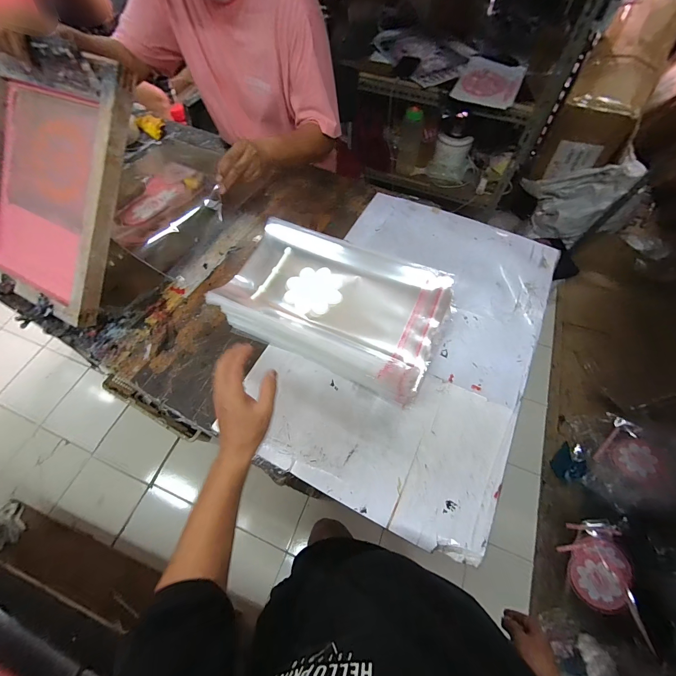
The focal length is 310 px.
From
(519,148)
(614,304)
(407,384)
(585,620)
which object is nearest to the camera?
(407,384)

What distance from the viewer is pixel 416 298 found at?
2.022 feet

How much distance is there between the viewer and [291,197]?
863mm

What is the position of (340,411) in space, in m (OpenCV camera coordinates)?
(0.004, 0.130, 0.552)

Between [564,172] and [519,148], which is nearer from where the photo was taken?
[519,148]

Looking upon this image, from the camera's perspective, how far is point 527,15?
1.41m

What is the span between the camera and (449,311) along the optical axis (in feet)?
2.06

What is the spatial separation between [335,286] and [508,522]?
1144mm

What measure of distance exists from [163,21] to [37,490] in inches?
67.15

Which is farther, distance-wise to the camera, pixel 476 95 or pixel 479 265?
pixel 476 95

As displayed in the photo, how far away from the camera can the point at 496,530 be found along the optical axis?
3.813 ft

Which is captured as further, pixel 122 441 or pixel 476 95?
pixel 122 441

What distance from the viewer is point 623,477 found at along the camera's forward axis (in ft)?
3.80

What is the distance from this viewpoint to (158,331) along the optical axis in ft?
2.13

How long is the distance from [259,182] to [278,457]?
2.428ft

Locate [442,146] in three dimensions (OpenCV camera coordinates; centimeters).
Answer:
(49.1, -90.1, 148.3)

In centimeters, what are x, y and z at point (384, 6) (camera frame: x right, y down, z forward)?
(22.6, -160.6, 152.2)

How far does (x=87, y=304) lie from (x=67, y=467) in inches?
47.17

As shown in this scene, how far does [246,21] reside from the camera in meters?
0.70

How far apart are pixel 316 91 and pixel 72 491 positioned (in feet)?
5.36

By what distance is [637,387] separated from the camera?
1575 mm

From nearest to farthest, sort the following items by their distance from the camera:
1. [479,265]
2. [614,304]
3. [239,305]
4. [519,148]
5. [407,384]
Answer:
[407,384]
[239,305]
[479,265]
[519,148]
[614,304]

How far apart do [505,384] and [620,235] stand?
5.142 feet
